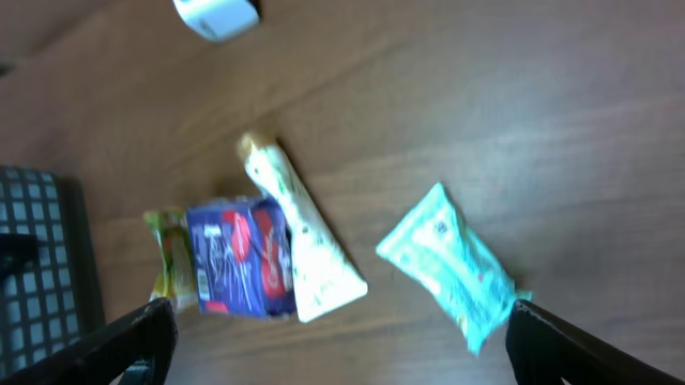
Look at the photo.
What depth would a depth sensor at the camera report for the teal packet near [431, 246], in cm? 31.4 cm
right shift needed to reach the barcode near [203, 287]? No
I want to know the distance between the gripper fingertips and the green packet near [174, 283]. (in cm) 40.6 cm
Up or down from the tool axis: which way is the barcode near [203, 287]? Down
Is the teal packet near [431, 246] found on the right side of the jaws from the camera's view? Yes
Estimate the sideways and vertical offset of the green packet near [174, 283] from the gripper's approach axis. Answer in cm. 20.9 cm left, 21.6 cm down
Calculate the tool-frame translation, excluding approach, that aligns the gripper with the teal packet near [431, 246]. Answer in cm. 8.2 cm right, 10.5 cm down
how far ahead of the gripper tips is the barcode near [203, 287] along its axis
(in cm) 24.3 cm
